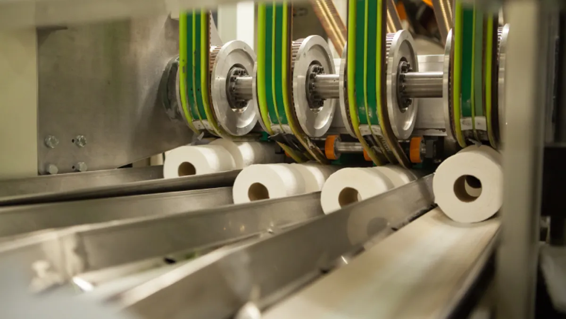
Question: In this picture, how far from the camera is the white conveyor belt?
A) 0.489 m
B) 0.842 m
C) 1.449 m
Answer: B

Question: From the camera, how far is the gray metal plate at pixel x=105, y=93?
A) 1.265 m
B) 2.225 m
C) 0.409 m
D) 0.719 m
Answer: A

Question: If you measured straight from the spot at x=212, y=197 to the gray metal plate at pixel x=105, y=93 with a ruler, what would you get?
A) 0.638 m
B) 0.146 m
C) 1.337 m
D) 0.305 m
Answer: D

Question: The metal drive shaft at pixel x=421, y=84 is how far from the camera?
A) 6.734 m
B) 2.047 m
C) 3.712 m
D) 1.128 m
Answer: D

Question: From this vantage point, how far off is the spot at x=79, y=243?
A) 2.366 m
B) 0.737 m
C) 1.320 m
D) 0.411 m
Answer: B

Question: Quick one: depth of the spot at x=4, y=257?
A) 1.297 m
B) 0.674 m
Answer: B

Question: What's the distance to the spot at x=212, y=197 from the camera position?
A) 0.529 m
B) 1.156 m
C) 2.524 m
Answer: B

